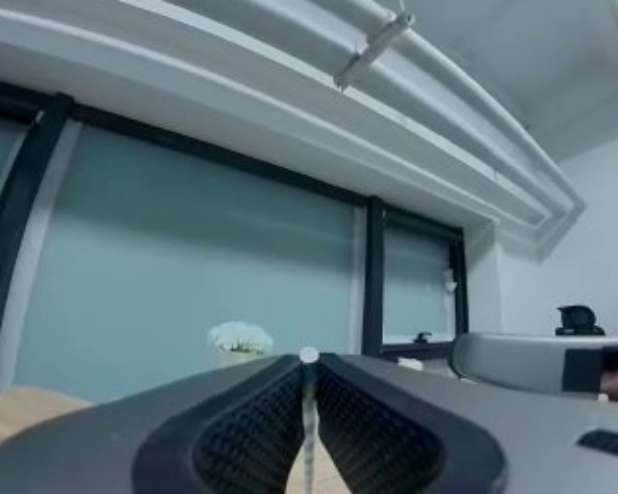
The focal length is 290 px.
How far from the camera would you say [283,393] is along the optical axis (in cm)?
10.6

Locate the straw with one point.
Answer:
(309,420)

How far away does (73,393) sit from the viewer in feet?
2.87

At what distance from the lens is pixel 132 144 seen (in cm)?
113.0

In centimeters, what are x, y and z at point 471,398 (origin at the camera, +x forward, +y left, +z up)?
(8.1, -4.9, -4.7)

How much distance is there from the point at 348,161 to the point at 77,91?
1232 millimetres

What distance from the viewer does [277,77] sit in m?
1.10

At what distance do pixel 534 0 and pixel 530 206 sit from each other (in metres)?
1.68

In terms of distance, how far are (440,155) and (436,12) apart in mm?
1286

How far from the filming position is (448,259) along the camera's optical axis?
2131 millimetres

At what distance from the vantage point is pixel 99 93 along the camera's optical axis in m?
0.91

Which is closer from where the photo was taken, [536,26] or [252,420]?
[252,420]

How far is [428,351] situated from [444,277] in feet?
1.86

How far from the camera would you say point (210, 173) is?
4.308 feet

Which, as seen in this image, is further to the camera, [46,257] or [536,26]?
[536,26]

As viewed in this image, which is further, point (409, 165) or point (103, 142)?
point (409, 165)

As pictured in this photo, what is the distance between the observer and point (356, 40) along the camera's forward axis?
3.143 feet

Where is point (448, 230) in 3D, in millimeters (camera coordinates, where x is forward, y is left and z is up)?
(2076, -1027, 104)
